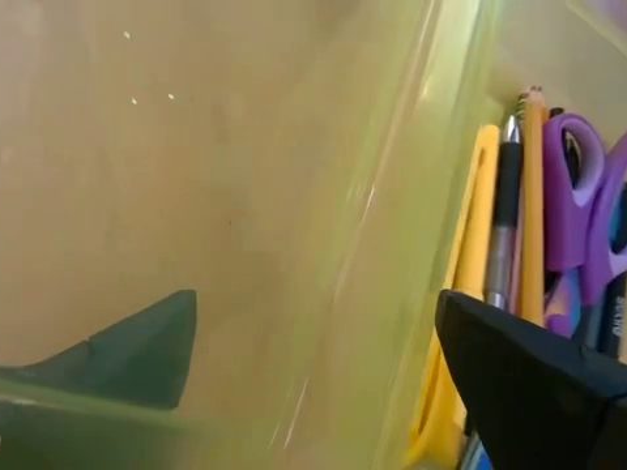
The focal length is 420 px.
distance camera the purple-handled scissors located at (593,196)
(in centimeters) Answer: 19 cm
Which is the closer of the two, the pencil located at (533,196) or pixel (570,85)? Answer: the pencil located at (533,196)
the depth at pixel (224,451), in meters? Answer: 0.13 m
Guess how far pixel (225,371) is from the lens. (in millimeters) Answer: 137 mm
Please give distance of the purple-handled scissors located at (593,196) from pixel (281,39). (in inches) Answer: 6 in
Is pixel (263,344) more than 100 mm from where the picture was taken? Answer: yes
